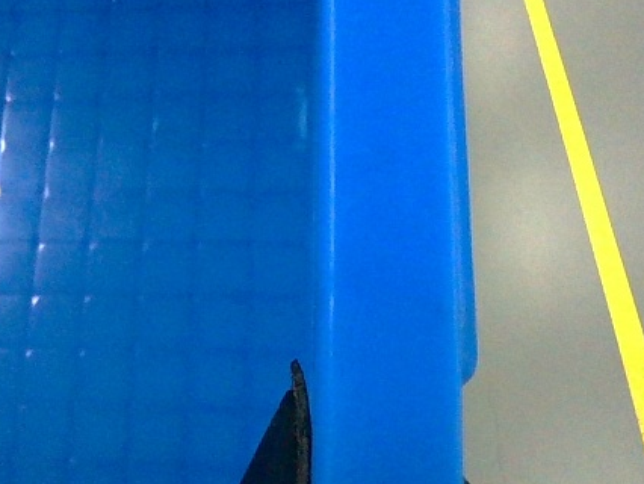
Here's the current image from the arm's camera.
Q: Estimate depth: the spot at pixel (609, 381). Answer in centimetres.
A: 120.0 cm
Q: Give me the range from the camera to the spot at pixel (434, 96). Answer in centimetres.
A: 7.3 cm
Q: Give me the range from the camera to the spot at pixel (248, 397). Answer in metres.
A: 0.221 m
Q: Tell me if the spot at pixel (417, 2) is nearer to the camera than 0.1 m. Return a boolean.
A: True
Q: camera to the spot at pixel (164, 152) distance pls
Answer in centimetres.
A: 23.9 cm
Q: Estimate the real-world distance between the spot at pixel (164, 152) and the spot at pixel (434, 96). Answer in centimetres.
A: 18.4 cm
